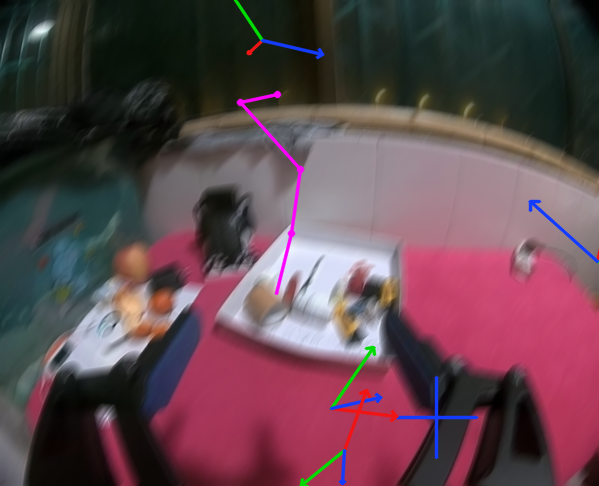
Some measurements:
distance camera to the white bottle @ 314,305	36.2 cm
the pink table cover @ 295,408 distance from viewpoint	25.0 cm
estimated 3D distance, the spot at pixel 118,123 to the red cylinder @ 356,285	53.1 cm
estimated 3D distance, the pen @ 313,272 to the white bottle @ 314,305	12.0 cm
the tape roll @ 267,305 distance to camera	34.0 cm
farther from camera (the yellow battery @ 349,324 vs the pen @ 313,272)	the pen
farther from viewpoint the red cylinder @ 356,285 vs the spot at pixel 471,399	the red cylinder @ 356,285
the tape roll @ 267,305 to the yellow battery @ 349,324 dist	12.5 cm
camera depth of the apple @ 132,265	39.9 cm
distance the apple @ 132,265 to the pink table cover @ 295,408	38.3 cm
